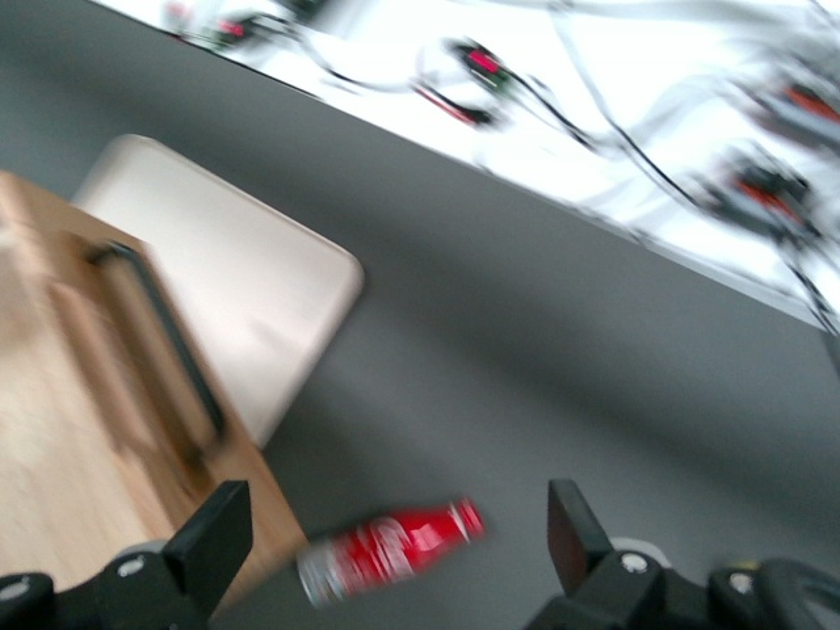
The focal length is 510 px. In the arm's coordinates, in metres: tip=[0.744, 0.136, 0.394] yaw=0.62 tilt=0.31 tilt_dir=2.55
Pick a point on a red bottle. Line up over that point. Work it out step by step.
Red bottle: pixel (391, 547)
Going straight down, the gripper lands at: (463, 424)
Offset right in the picture ≈ -0.075 m
Offset up in the picture ≈ -0.121 m
Picture right, in the arm's axes = (cos(yaw), sin(yaw)) = (cos(0.62), sin(0.62)) = (0.814, 0.581)
Picture up, in the arm's axes = (-sin(yaw), cos(yaw)) = (-0.581, 0.814)
Move = offset right * picture right + offset up * picture up = -0.075 * (0.814, 0.581) + (-0.121) * (-0.581, 0.814) = (0.009, -0.142) m
Target = tip + move = (0.744, 0.136) + (0.009, -0.142) = (0.753, -0.006) m
Distance to move = sqrt(0.009^2 + (-0.142)^2) = 0.142 m
Already lined up (within 0.02 m)? 0.142 >= 0.02, so no
